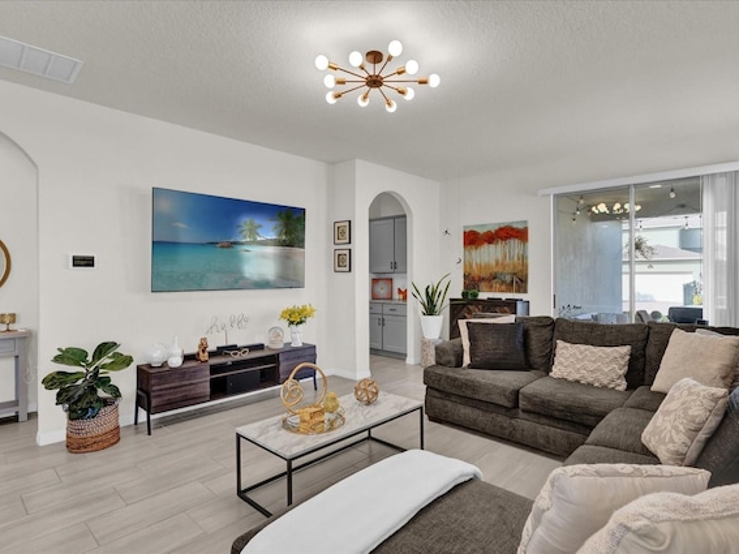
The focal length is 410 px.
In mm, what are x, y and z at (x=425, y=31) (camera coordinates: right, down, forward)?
(340, -1479, 2494)

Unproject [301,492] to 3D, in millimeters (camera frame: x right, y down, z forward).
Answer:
(-400, 1276, 2462)

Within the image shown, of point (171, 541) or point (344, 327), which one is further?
point (344, 327)

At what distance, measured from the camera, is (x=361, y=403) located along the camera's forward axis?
2.78 meters

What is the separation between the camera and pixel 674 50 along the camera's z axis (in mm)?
2620

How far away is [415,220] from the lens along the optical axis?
605cm

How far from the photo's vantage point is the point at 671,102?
3.45 metres

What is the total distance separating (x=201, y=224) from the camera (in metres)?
4.06

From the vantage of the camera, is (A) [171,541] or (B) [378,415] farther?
(B) [378,415]

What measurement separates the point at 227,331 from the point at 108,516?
224 cm

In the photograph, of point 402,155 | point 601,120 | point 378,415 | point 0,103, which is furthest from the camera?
point 402,155

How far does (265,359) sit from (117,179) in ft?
6.99

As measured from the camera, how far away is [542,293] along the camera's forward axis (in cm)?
544

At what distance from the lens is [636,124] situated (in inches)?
157

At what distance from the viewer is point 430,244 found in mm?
6333

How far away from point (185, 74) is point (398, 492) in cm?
305

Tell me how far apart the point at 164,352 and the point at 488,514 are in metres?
3.10

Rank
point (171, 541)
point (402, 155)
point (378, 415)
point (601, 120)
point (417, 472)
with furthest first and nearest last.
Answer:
point (402, 155) → point (601, 120) → point (378, 415) → point (171, 541) → point (417, 472)

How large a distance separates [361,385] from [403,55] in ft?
7.35

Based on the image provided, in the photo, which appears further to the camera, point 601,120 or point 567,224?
point 567,224

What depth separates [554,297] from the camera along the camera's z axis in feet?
17.5

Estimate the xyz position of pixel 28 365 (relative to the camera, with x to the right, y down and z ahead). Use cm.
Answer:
(-304, 79, 375)

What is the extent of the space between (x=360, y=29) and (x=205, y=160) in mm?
2400
